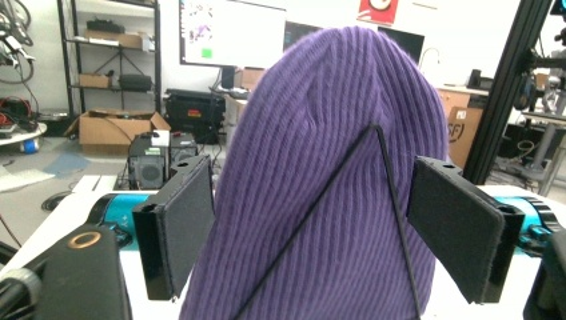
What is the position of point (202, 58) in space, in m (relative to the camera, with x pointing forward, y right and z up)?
(1.618, -0.454, 0.571)

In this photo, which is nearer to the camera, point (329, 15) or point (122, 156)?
point (122, 156)

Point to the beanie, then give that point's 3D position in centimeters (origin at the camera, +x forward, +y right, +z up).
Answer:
(334,180), at (18.2, 3.2, -1.3)

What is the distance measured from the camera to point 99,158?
2243 millimetres

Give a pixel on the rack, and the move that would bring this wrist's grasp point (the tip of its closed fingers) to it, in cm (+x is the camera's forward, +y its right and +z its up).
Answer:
(397,208), offset (9.8, 7.4, -2.8)

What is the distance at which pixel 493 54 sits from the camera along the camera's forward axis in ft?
11.899

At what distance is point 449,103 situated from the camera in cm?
323.7

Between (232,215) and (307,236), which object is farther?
(307,236)

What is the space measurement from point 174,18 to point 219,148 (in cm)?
132.7

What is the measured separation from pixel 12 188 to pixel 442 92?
12.514ft

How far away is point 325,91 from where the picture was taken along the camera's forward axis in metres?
0.167

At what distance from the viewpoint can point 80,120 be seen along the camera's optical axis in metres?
2.194

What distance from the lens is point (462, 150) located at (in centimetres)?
303.5

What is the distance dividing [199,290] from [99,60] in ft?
10.849

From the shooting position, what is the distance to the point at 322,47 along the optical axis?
16.9cm

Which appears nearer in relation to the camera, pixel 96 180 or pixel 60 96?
pixel 96 180

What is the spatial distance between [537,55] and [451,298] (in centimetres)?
139.7

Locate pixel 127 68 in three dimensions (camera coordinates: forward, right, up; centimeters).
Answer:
(287.2, -155.4, 91.1)

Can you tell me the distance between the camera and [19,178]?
1.783 meters
